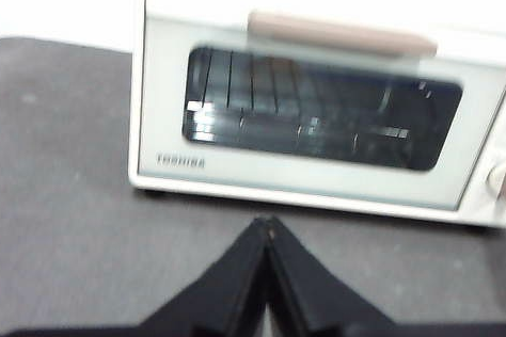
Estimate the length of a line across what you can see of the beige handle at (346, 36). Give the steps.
Real span ≈ 13.7 cm
Edges: (247, 22), (435, 49)
Apparent span = √((435 - 247)² + (49 - 22)²) = 190 px
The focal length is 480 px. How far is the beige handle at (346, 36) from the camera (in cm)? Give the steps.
Depth = focal length · real span / apparent span = 480 · 13.7 / 190 = 34.6 cm
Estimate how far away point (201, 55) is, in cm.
36.7
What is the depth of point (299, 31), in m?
0.343
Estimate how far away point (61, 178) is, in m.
0.456
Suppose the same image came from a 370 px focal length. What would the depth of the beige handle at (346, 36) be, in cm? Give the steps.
Depth = focal length · real span / apparent span = 370 · 13.7 / 190 = 26.7 cm
